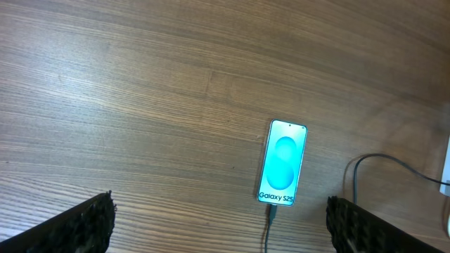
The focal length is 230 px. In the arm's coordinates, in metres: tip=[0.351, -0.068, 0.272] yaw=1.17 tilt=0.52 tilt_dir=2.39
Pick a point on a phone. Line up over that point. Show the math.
Phone: at (286, 138)
Where the gripper would land: (190, 153)
Gap right in the image ≈ 0.166 m
Gap up in the image ≈ 0.027 m
Image right, in the arm's axes = (cos(yaw), sin(yaw)) = (cos(1.17), sin(1.17)) = (0.390, 0.921)
Image up, in the arm's axes = (-sin(yaw), cos(yaw)) = (-0.921, 0.390)
Move = gap right × image right + gap up × image up = 0.166 × (0.390, 0.921) + 0.027 × (-0.921, 0.390) = (0.040, 0.163) m
New position = tip + move = (0.351, -0.068) + (0.040, 0.163) = (0.391, 0.095) m
Distance to move = √(0.040² + 0.163²) = 0.168 m
Already lined up (within 0.02 m)? 0.168 ≥ 0.02, so no
